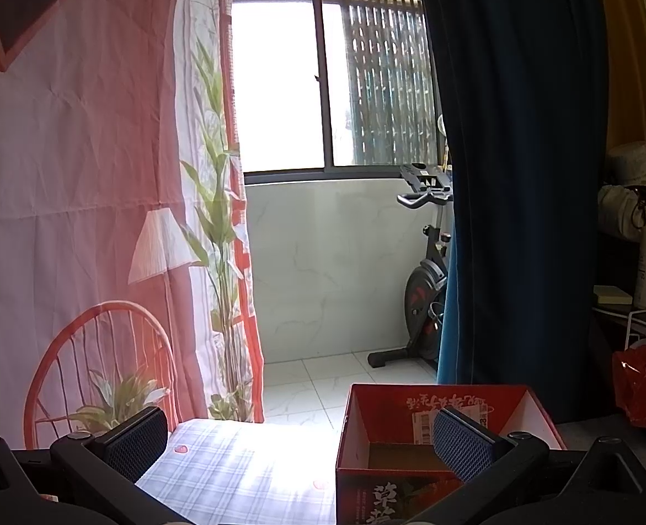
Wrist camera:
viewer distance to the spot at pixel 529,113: 587mm
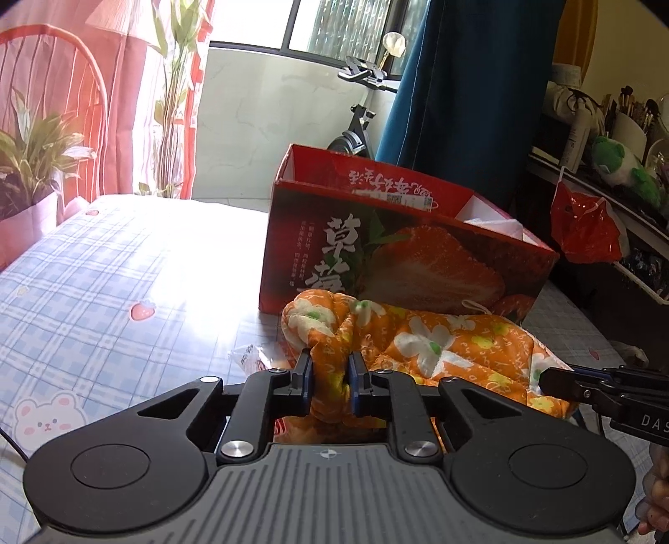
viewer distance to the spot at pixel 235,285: 322mm
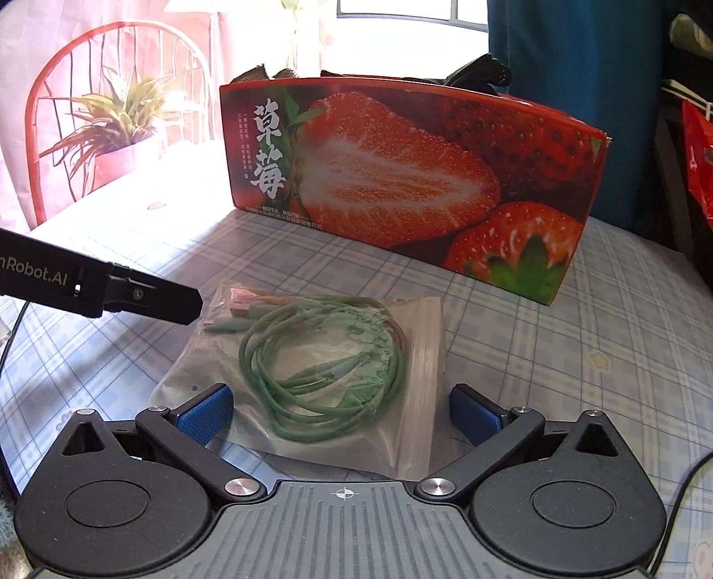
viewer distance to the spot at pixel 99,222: 322mm
